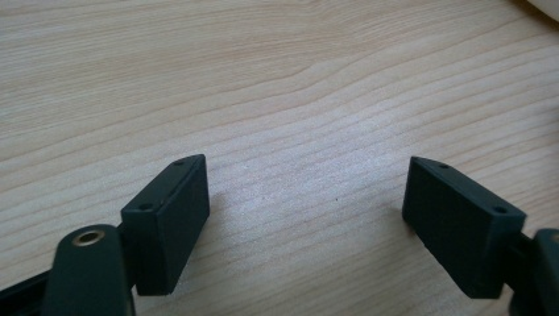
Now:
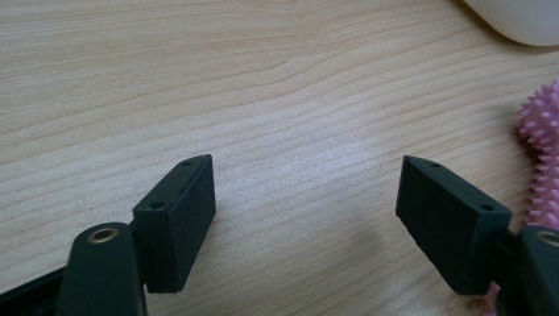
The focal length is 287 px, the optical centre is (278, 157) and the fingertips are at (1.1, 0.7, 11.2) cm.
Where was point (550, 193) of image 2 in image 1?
out of view
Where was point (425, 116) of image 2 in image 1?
[468, 122]
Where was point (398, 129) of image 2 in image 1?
[436, 138]
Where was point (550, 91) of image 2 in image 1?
out of view
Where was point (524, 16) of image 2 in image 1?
out of view
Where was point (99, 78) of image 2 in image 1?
[115, 94]
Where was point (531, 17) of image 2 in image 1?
out of view
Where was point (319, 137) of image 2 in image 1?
[345, 150]
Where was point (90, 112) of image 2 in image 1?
[105, 129]
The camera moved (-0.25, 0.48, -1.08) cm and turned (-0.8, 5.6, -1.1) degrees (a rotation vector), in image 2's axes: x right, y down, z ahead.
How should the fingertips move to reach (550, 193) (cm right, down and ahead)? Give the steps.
In image 1: out of view, so can't triangulate
Estimated depth ~ 11.3 cm
Right of the camera = (x - centre x) * depth / focal length = (550 - 278) * 11.3 / 287 = 10.7 cm
Down from the camera = (y - centre y) * depth / focal length = (193 - 157) * 11.3 / 287 = 1.4 cm
From the fingertips = (right, down, depth) - fingertips = (10.7, 1.4, 11.3) - (1.1, 0.7, 11.2) = (9.6, 0.7, 0.1) cm
Between the fingers? no
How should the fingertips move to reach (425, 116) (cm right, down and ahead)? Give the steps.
In image 1: (468, 122)
Lens distortion: small
Corrected for the turn = (468, 122) rotated by (0.8, -5.6, 1.1) degrees = (431, 123)
Disparity in y = 123 - 116 = 7 px, too small to triangulate
Estimated depth ~ 14.2 cm
Right of the camera = (x - centre x) * depth / focal length = (425 - 278) * 14.2 / 287 = 7.3 cm
Down from the camera = (y - centre y) * depth / focal length = (116 - 157) * 14.2 / 287 = -2.0 cm
From the fingertips = (right, down, depth) - fingertips = (7.3, -2.0, 14.2) - (1.1, 0.7, 11.2) = (6.2, -2.7, 3.0) cm
Between the fingers? no
